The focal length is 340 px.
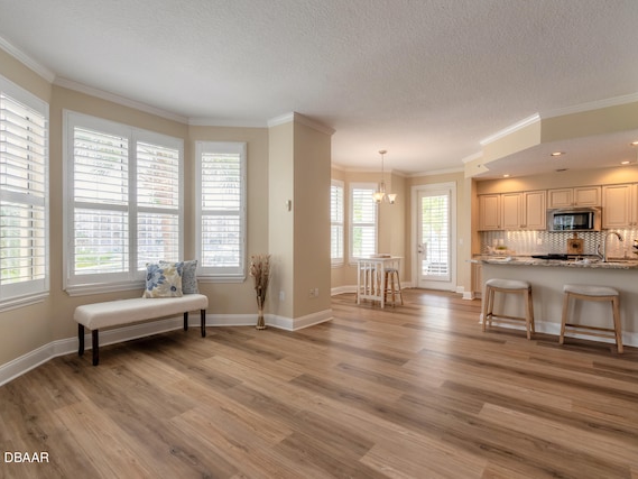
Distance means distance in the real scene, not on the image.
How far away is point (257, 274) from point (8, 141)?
107 inches

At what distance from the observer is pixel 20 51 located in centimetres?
294

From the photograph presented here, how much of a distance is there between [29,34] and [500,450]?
4.47 m

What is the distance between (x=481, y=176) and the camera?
6705 millimetres

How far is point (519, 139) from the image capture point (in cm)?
472

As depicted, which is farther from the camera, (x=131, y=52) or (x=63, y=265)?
(x=63, y=265)

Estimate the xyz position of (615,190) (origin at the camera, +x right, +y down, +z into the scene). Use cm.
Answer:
(499, -83, 572)

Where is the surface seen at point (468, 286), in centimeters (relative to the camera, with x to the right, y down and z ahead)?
(301, 95, 685)

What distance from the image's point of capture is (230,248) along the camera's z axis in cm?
465

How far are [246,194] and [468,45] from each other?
3.09 metres

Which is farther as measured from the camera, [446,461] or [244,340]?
[244,340]

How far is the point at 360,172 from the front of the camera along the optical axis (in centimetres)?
768

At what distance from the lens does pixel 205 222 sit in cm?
460

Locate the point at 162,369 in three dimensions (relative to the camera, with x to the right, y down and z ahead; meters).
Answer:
(-1.46, 1.21, 3.15)

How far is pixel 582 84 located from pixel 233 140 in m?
4.07

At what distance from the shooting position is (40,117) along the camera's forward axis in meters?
3.26

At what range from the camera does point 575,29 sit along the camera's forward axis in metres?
2.59

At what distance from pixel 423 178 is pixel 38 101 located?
7086 mm

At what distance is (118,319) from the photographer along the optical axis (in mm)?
3340

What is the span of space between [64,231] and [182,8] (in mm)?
2534

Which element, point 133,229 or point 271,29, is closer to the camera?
point 271,29

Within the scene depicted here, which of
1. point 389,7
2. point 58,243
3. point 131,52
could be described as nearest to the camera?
point 389,7

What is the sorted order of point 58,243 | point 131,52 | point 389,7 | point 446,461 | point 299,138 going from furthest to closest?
point 299,138 → point 58,243 → point 131,52 → point 389,7 → point 446,461
